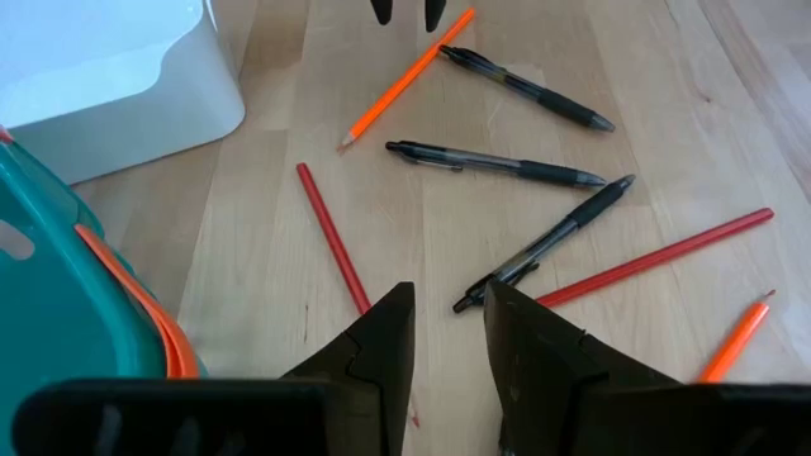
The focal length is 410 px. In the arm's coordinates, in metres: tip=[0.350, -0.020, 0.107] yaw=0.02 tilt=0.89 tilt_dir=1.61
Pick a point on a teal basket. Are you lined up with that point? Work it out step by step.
Teal basket: at (77, 333)
Where the gripper would land if lowered straight down: (436, 387)
Gap right in the image ~ -0.198 m
Gap up in the image ~ 0.028 m
Image right, in the arm's axes = (cos(yaw), sin(yaw)) = (cos(0.02), sin(0.02)) = (1.000, 0.020)
Image up, in the arm's axes = (-sin(yaw), cos(yaw)) = (-0.020, 1.000)
Move = gap right * image right + gap up * image up = -0.198 * (1.000, 0.020) + 0.028 * (-0.020, 1.000) = (-0.199, 0.024) m
Goal = tip + move = (0.350, -0.020) + (-0.199, 0.024) = (0.151, 0.004) m
Distance to move = sqrt((-0.199)**2 + 0.024**2) = 0.200 m
Lined up (within 0.02 m)? 0.200 >= 0.02, so no
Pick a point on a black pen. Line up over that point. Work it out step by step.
Black pen: at (522, 264)
Where the gripper would land if lowered straight down: (436, 387)
Gap right in the image ~ 0.050 m
Gap up in the image ~ 0.065 m
Image right, in the arm's axes = (cos(yaw), sin(yaw)) = (cos(0.02), sin(0.02)) = (1.000, 0.020)
Image up, in the arm's axes = (-sin(yaw), cos(yaw)) = (-0.020, 1.000)
Move = gap right * image right + gap up * image up = 0.050 * (1.000, 0.020) + 0.065 * (-0.020, 1.000) = (0.049, 0.066) m
Goal = tip + move = (0.350, -0.020) + (0.049, 0.066) = (0.399, 0.046) m
Distance to move = sqrt(0.049**2 + 0.066**2) = 0.082 m
Already lined up (within 0.02 m)? 0.082 >= 0.02, so no
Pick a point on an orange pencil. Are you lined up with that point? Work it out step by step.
Orange pencil: at (465, 18)
Where the gripper would land if lowered straight down: (436, 387)
Gap right in the image ~ 0.033 m
Gap up in the image ~ 0.285 m
Image right, in the arm's axes = (cos(yaw), sin(yaw)) = (cos(0.02), sin(0.02)) = (1.000, 0.020)
Image up, in the arm's axes = (-sin(yaw), cos(yaw)) = (-0.020, 1.000)
Move = gap right * image right + gap up * image up = 0.033 * (1.000, 0.020) + 0.285 * (-0.020, 1.000) = (0.027, 0.286) m
Goal = tip + move = (0.350, -0.020) + (0.027, 0.286) = (0.377, 0.266) m
Distance to move = sqrt(0.027**2 + 0.286**2) = 0.287 m
Lined up (within 0.02 m)? 0.287 >= 0.02, so no
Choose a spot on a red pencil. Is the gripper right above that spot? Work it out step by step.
Red pencil: at (750, 221)
Where the gripper would land if lowered straight down: (436, 387)
Gap right in the image ~ 0.190 m
Gap up in the image ~ 0.091 m
Image right, in the arm's axes = (cos(yaw), sin(yaw)) = (cos(0.02), sin(0.02)) = (1.000, 0.020)
Image up, in the arm's axes = (-sin(yaw), cos(yaw)) = (-0.020, 1.000)
Move = gap right * image right + gap up * image up = 0.190 * (1.000, 0.020) + 0.091 * (-0.020, 1.000) = (0.188, 0.095) m
Goal = tip + move = (0.350, -0.020) + (0.188, 0.095) = (0.538, 0.075) m
Distance to move = sqrt(0.188**2 + 0.095**2) = 0.211 m
Lined up (within 0.02 m)? 0.211 >= 0.02, so no
